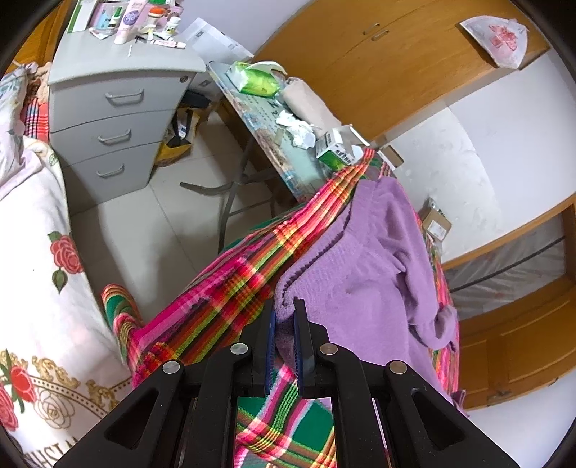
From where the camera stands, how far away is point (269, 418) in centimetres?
10.8

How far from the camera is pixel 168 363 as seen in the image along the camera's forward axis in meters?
0.064

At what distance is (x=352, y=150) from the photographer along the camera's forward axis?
0.563m

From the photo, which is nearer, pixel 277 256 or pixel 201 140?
pixel 277 256

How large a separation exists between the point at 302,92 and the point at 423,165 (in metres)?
1.101

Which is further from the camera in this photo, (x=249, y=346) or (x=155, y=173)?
(x=155, y=173)

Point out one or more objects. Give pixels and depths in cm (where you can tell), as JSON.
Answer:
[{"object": "plaid bedspread", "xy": [223, 298], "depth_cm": 12.5}, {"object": "cluttered folding table", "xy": [280, 144], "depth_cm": 47.3}, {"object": "grey drawer cabinet", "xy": [115, 118]}, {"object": "purple sweater", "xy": [363, 266]}]

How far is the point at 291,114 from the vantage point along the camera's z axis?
1.722ft

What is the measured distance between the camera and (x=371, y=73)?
2.264 ft

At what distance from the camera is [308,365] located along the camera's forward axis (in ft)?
0.236

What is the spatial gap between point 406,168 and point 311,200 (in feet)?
4.615

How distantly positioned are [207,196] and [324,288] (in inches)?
37.10

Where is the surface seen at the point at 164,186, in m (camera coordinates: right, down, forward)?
(-0.534, -0.267, 0.840)

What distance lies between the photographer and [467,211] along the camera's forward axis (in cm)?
113.2

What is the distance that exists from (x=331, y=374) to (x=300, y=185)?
43.2 cm

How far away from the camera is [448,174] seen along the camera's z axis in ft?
3.706

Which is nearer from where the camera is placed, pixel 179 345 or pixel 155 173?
pixel 179 345

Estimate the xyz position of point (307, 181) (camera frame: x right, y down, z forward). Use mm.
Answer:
(47, -148, 488)
